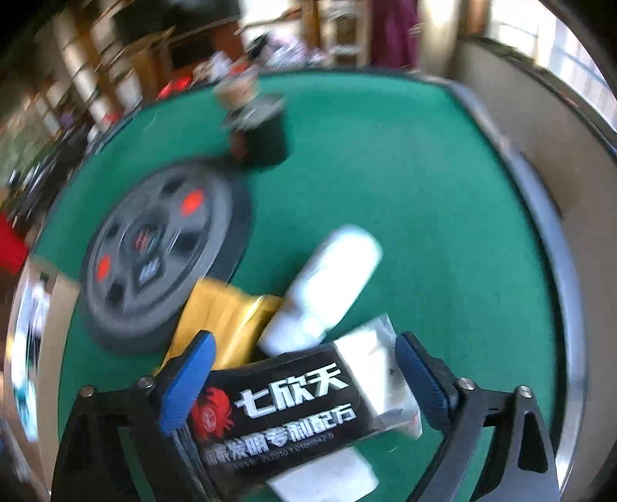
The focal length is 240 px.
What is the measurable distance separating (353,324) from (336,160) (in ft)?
0.521

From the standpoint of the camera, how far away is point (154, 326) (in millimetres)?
155

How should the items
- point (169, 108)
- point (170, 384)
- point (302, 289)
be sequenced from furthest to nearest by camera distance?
point (169, 108)
point (302, 289)
point (170, 384)

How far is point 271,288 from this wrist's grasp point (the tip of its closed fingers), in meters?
0.047

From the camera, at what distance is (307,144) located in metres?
0.234

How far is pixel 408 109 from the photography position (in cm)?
26.6

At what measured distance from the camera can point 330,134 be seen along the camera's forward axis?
0.785ft

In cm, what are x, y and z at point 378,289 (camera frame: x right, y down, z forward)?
(4.9, 1.6, 15.5)

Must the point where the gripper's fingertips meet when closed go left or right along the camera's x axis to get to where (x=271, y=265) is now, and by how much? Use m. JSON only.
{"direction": "left", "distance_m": 0.026}

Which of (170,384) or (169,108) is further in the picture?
(169,108)

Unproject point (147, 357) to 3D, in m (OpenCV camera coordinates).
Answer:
(-0.122, 0.070, 0.144)

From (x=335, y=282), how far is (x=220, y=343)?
0.234 feet

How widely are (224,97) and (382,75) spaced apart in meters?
0.370

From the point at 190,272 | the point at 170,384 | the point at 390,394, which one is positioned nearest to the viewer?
the point at 170,384

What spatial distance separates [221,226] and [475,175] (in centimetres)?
26.7

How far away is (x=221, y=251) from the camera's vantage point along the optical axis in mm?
179

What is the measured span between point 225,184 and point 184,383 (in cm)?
19.1

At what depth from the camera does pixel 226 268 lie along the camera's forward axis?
172mm

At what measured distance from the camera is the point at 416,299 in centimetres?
14.9

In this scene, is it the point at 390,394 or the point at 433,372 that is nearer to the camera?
the point at 433,372

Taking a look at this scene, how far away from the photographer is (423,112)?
26.2 cm

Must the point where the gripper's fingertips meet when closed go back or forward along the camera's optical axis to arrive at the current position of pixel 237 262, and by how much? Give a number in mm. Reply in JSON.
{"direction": "forward", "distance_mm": 44}

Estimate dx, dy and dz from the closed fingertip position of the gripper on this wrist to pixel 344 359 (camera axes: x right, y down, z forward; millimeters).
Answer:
(17, 7, -24)

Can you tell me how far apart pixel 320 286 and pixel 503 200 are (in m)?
0.227

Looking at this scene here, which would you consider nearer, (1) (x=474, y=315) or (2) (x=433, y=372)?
(2) (x=433, y=372)

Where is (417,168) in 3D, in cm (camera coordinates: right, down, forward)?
(11.3, -9.8, 20.5)

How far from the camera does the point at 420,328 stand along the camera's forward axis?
0.139 m
